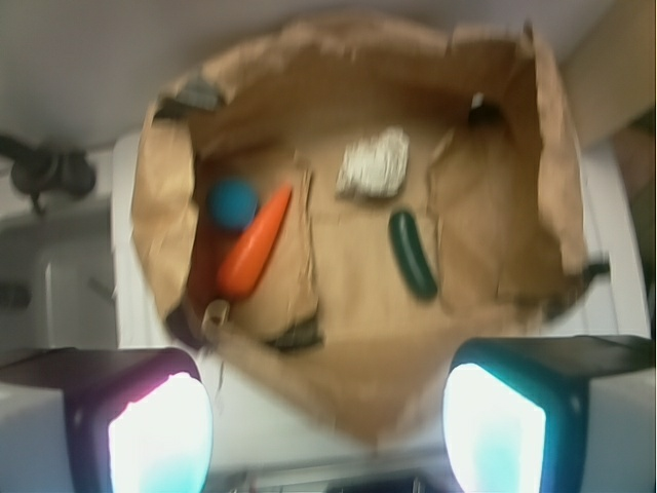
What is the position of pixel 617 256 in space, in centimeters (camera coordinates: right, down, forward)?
(26.1, 0.4, 26.8)

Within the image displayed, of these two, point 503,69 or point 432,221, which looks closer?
point 503,69

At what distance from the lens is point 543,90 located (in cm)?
16.4

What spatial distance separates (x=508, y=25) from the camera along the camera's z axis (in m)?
0.23

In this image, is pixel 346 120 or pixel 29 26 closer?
pixel 29 26

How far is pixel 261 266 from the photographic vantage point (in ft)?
0.88

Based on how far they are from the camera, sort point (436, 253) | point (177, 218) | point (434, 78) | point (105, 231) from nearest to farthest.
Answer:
point (177, 218) → point (434, 78) → point (436, 253) → point (105, 231)

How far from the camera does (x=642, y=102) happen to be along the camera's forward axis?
20.1 cm

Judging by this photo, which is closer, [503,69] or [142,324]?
[503,69]

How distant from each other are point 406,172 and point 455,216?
5.4cm

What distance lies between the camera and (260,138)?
28.2cm

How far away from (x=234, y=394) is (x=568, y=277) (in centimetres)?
24.3

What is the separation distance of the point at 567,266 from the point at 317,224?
0.18m

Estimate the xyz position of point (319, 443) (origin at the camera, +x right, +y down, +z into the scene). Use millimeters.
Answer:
(6, 151, 262)

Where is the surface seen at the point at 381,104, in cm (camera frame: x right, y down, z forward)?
(5.6, -12.0, 27.2)

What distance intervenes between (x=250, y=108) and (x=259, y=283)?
5.34 inches

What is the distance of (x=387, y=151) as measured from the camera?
0.25 metres

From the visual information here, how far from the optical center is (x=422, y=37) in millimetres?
190

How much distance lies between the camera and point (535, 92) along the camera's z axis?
0.17 m

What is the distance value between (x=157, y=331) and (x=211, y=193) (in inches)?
4.97

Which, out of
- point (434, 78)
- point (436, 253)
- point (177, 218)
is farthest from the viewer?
point (436, 253)

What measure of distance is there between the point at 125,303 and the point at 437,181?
28.3 cm

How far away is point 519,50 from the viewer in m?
0.17
